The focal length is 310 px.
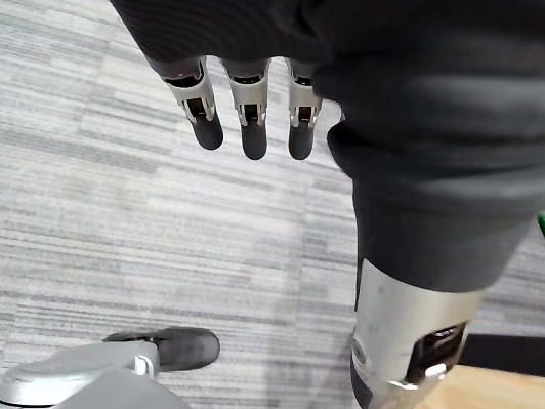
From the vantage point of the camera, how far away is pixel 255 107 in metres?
0.16

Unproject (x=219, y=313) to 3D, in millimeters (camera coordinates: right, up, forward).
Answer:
(-107, -222, 619)

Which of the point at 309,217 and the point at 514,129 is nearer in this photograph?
the point at 514,129

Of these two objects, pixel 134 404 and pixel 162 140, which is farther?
pixel 162 140

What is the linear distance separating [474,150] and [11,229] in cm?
73.8

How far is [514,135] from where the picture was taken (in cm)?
6.1

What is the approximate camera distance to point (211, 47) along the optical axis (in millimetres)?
76

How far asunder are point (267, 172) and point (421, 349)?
2.266 feet

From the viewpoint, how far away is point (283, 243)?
0.71 m

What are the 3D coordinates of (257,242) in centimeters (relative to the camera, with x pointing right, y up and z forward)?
(-3.3, -8.6, 69.4)

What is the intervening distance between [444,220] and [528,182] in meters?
0.02

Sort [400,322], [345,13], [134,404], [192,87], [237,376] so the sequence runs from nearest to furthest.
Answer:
[345,13] → [400,322] → [192,87] → [134,404] → [237,376]

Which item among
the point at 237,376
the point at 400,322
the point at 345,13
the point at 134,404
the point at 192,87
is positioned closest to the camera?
the point at 345,13

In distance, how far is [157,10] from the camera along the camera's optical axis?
69mm

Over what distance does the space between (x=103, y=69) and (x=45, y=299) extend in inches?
19.86

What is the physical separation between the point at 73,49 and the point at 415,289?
34.94 inches

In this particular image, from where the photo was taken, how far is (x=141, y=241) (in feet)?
2.07

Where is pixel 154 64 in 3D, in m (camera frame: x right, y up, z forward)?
(-0.034, 0.041, 0.096)

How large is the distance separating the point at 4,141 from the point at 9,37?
25.1cm

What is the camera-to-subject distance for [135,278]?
605 mm

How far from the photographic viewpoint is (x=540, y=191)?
2.61 inches

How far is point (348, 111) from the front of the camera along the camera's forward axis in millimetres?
68

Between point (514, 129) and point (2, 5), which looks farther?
point (2, 5)
